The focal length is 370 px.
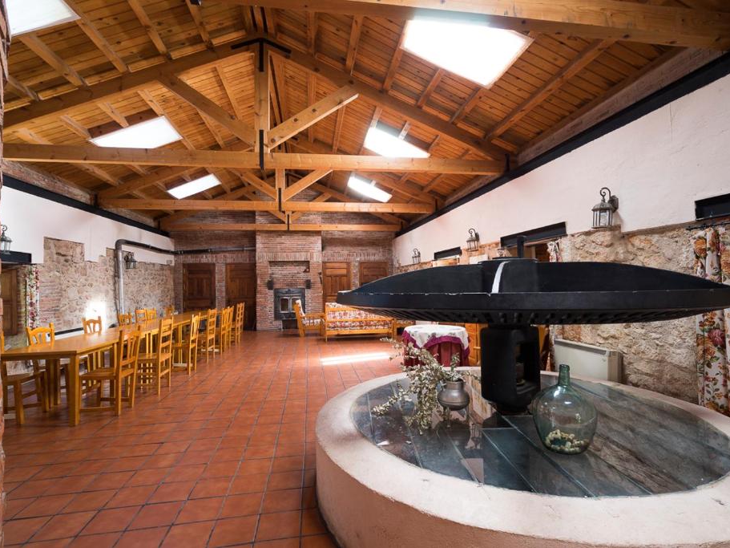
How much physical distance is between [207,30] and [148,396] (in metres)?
4.74

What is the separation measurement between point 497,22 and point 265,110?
353cm

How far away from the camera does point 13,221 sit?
5.46m

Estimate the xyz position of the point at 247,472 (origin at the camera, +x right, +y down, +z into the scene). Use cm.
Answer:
(-83, 141, 266)

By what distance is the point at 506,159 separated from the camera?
17.9 feet

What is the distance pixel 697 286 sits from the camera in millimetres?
1216

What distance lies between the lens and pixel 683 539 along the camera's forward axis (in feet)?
3.57

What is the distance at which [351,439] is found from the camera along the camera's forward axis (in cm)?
196

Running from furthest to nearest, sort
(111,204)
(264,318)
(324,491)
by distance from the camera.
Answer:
(264,318)
(111,204)
(324,491)

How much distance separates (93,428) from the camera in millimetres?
3594

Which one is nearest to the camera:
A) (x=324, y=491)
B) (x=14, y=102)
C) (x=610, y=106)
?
(x=324, y=491)

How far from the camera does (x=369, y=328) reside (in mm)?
8547

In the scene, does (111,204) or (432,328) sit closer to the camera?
(432,328)

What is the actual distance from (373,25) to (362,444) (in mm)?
4476

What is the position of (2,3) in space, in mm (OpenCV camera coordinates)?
(-1187, -886, 1254)

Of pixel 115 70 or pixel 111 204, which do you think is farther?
pixel 111 204

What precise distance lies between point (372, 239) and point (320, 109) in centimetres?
713

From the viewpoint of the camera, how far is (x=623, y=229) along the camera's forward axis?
347 centimetres

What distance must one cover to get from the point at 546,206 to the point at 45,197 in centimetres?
767

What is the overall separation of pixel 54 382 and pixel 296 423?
2812 mm

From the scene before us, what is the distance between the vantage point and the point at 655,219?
3147 millimetres

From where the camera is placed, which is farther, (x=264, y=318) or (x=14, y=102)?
(x=264, y=318)

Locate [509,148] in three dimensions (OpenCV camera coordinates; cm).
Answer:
(214, -186, 542)
